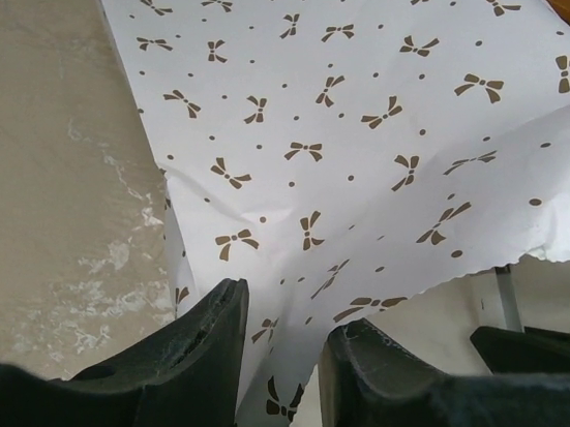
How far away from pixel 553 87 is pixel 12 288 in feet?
1.135

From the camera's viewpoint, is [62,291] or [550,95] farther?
[62,291]

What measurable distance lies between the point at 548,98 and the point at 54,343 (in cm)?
33.2

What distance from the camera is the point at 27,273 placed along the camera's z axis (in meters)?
0.321

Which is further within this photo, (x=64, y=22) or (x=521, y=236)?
(x=64, y=22)

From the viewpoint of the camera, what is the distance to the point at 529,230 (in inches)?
4.57

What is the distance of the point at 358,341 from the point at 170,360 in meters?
0.037

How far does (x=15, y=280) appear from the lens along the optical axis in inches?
12.59

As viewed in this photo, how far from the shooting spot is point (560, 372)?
8.12 inches

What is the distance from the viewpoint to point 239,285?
13.4 cm

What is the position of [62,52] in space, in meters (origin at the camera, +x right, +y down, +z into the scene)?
(-0.170, -0.124, 0.346)

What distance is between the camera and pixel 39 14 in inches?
13.68

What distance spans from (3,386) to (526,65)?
0.188 meters

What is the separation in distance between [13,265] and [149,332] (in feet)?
0.349

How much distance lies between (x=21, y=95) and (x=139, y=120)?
0.284 ft

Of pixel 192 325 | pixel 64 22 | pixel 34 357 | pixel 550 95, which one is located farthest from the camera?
pixel 64 22

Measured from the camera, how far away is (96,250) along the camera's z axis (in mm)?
330

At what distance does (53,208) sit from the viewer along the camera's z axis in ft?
1.082

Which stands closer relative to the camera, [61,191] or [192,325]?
[192,325]

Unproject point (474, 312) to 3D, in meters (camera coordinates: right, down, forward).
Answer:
(0.116, 0.061, 0.266)

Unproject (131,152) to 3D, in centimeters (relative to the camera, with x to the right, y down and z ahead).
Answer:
(-11.6, -4.6, 34.3)

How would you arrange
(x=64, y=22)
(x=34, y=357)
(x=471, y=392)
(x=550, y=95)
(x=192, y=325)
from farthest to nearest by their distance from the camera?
(x=64, y=22), (x=34, y=357), (x=550, y=95), (x=192, y=325), (x=471, y=392)

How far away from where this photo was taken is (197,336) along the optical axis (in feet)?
0.304
